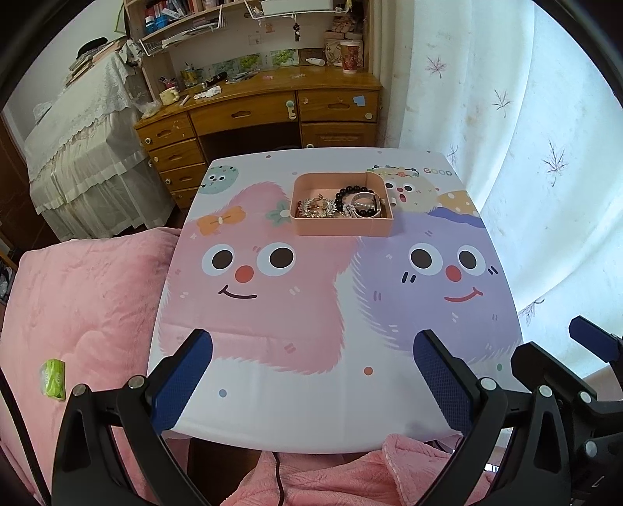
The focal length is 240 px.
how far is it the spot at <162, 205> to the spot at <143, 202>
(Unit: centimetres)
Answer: approx 15.8 cm
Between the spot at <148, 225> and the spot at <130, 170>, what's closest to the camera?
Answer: The spot at <130, 170> is in front.
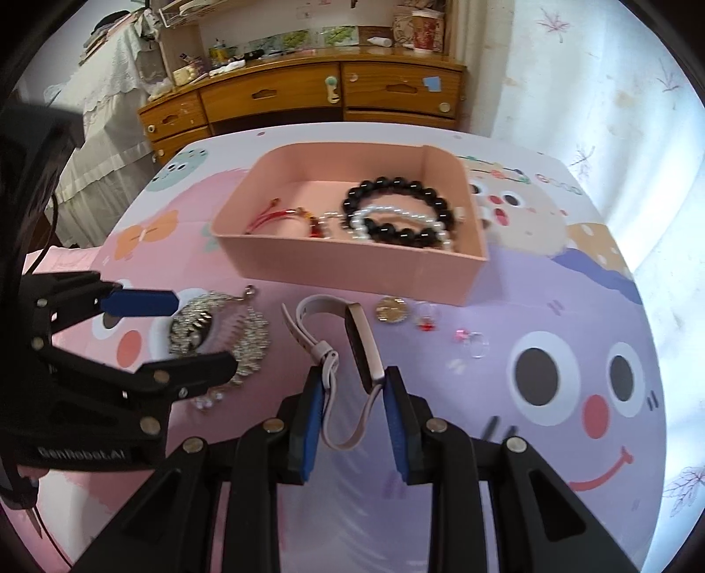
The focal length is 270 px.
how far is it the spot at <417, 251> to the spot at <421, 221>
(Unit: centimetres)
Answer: approx 7.1 cm
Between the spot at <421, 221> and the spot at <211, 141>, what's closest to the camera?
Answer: The spot at <421, 221> is in front.
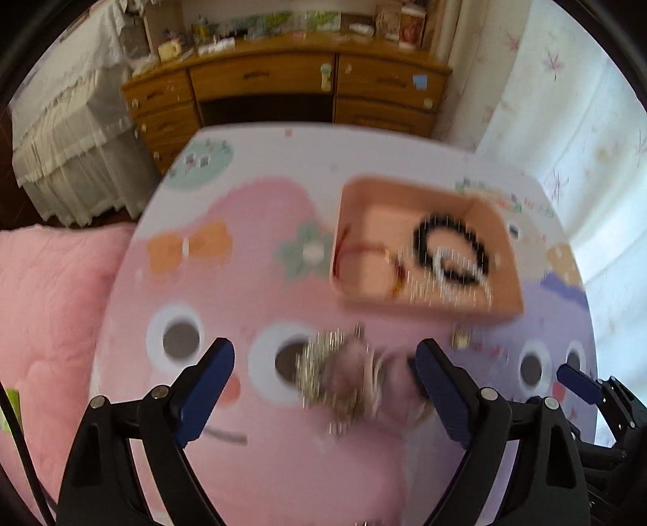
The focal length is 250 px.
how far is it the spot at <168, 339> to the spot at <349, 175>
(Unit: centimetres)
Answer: approx 27.9 cm
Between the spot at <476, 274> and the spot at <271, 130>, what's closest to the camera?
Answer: The spot at <476, 274> is in front.
